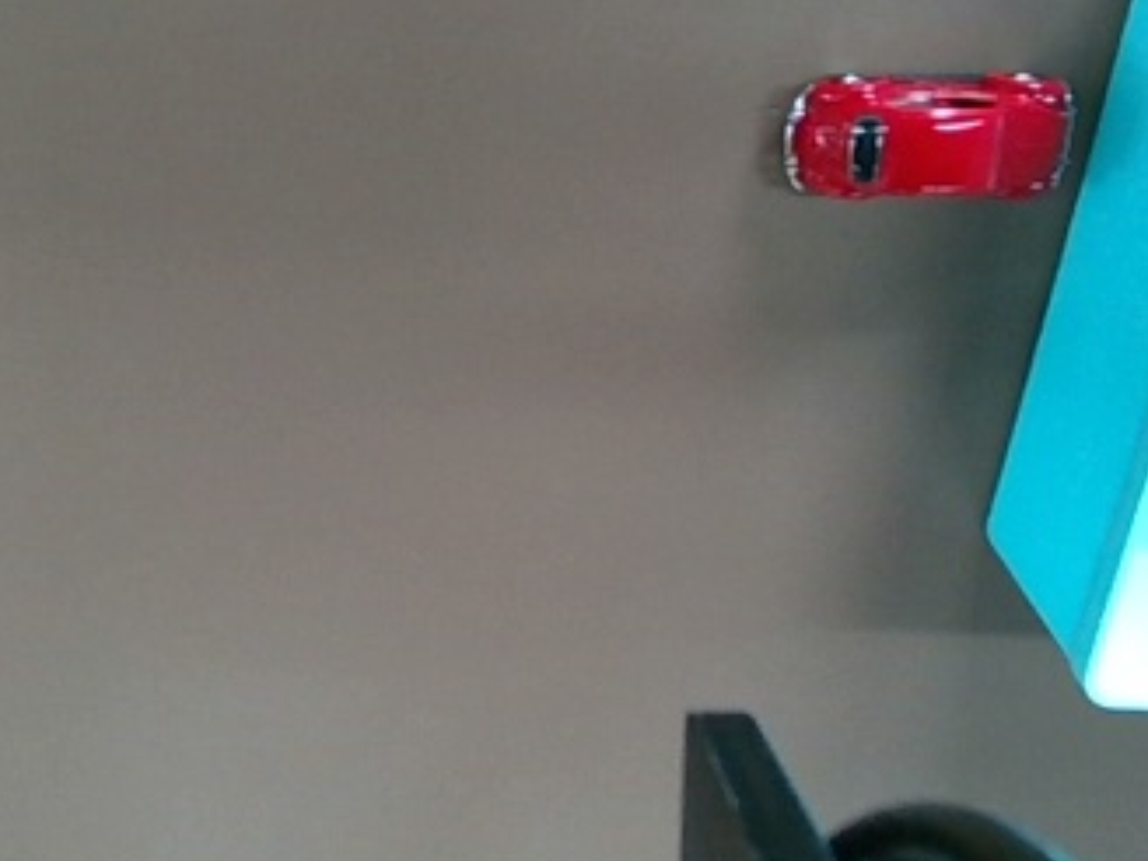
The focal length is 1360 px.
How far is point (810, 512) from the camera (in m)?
0.577
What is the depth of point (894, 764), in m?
0.622
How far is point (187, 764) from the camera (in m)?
0.597
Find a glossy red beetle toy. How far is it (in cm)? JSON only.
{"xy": [862, 134], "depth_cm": 50.6}
